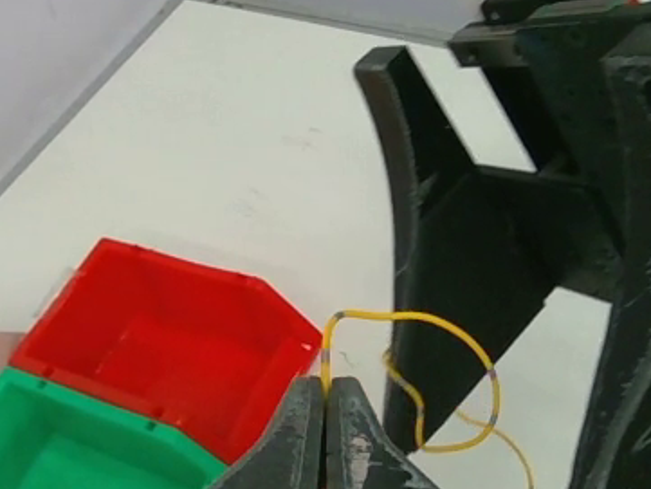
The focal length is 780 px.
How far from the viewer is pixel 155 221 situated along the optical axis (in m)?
0.705

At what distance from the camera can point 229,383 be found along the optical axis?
582 millimetres

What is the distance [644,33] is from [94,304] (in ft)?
1.643

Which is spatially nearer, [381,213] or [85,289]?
[85,289]

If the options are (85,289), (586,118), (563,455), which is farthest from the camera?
(85,289)

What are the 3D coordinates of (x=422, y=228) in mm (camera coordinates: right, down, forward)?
(29, -4, 230)

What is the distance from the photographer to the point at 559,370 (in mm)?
553

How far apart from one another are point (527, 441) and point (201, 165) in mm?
397

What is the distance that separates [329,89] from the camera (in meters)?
0.786

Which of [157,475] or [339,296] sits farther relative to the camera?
[339,296]

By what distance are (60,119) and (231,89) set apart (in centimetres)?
18.7

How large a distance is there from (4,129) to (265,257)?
12.63 inches

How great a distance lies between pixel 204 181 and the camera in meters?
0.729

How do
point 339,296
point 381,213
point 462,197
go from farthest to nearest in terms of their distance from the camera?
point 381,213 → point 339,296 → point 462,197

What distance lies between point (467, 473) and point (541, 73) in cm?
38.1

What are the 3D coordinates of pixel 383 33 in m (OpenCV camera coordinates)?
(0.063, -0.228, 0.862)

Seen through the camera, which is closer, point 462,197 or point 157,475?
point 462,197

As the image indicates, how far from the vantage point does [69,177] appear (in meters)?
0.760

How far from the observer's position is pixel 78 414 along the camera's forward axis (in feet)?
1.670

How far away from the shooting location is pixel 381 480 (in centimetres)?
9.1

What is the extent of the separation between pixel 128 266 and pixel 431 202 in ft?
1.316

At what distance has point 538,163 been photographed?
23.0 centimetres

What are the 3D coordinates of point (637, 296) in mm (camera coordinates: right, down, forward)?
(65, 11, 160)
